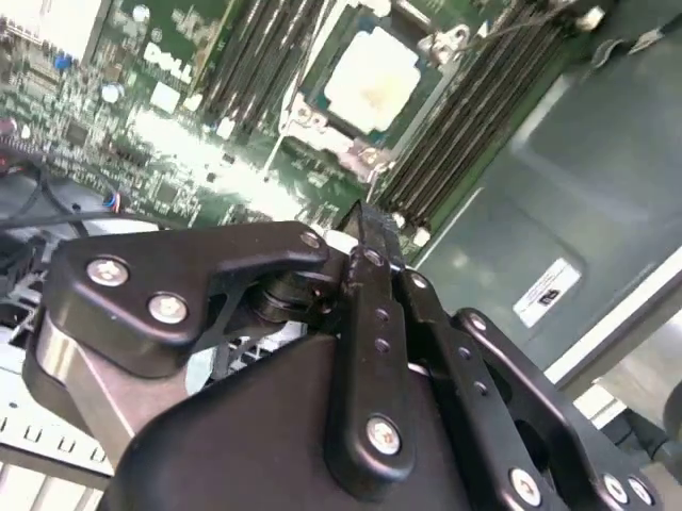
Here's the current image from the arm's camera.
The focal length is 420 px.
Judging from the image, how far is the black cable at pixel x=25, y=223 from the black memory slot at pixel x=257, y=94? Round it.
Around 6 inches
